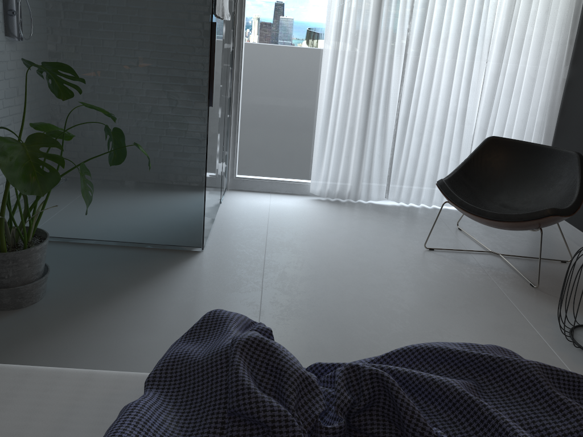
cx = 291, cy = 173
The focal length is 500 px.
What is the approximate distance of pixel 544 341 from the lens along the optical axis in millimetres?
2272

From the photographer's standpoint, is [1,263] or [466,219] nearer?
[1,263]

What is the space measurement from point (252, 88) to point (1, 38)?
69.8 inches

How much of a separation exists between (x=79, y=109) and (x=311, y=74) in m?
1.80

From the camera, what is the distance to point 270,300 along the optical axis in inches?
95.2

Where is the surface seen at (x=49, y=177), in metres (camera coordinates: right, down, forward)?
(-0.84, 0.01, 1.74)

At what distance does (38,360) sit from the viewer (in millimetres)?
1863

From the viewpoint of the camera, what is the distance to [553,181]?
10.3 ft

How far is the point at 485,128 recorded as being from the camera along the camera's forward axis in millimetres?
3834

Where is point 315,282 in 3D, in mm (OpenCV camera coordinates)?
(124, 571, 2635)

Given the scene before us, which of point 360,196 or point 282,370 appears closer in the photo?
point 282,370

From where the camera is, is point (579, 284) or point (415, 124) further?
point (415, 124)

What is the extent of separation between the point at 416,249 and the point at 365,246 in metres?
0.32

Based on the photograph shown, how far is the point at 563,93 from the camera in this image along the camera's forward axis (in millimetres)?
3814

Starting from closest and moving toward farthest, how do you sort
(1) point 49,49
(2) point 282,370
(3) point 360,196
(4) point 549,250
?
(2) point 282,370, (1) point 49,49, (4) point 549,250, (3) point 360,196

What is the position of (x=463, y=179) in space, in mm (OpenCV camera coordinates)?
(1134, 39, 3311)

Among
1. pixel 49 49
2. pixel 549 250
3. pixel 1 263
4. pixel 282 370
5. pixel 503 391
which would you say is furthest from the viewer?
pixel 549 250

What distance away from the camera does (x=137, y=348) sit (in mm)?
1980

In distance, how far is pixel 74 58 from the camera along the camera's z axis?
260cm

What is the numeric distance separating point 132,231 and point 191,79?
93cm

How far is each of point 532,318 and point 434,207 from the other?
5.41ft

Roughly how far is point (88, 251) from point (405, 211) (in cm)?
228

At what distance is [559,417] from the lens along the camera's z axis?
91 centimetres
